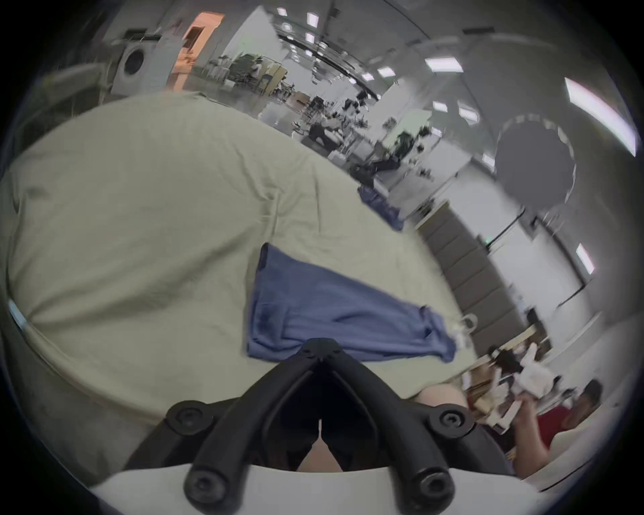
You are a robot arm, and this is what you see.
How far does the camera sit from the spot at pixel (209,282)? 209 millimetres.
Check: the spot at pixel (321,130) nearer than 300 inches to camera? Yes.
